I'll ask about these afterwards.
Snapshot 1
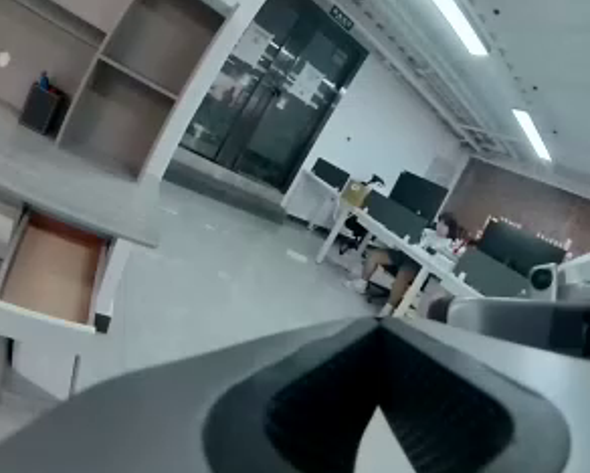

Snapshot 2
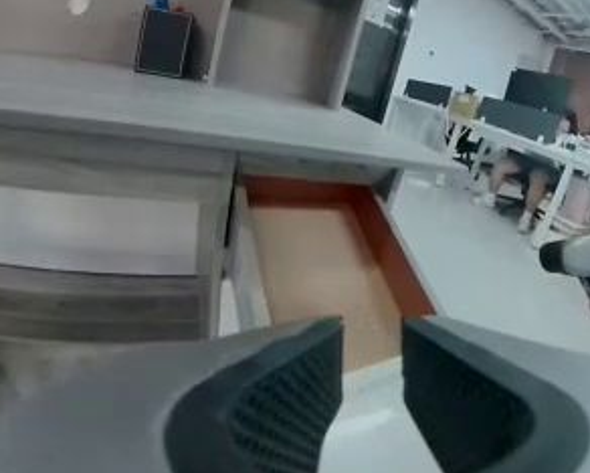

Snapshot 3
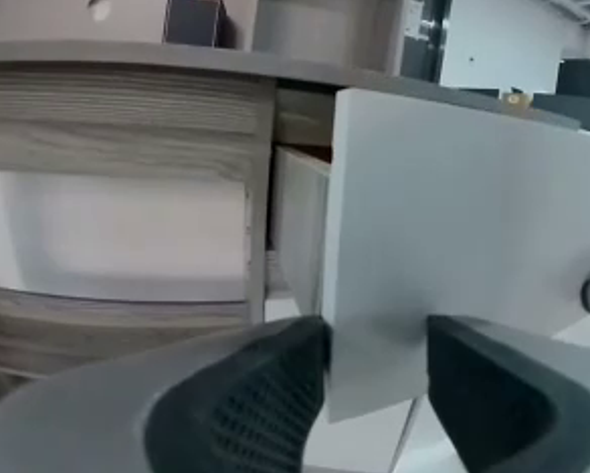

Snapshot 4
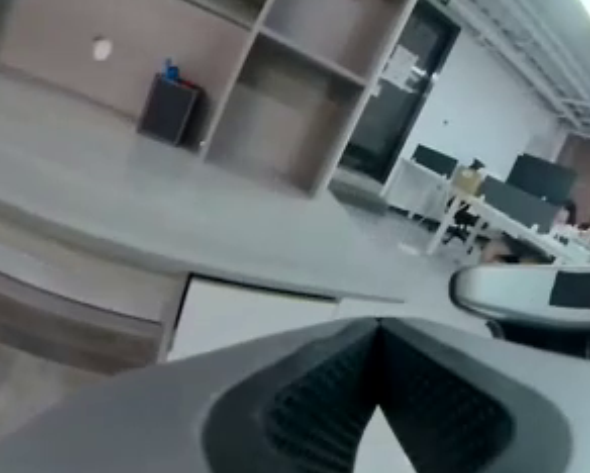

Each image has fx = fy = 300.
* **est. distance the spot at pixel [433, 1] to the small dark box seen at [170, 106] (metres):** 3.20
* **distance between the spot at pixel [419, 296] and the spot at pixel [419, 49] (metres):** 2.71
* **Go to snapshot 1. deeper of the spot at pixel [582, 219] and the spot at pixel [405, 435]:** spot at pixel [582, 219]
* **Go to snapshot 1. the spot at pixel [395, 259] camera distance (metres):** 2.71
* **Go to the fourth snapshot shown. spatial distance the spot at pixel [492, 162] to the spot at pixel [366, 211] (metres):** 2.00
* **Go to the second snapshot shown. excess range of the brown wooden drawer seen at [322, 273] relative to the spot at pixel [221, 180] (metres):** 0.05
